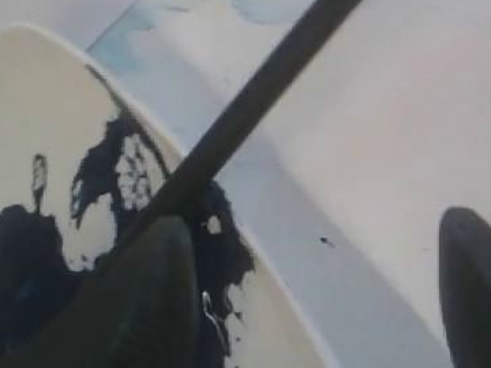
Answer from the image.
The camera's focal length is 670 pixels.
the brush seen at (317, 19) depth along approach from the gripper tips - 0.114 m.
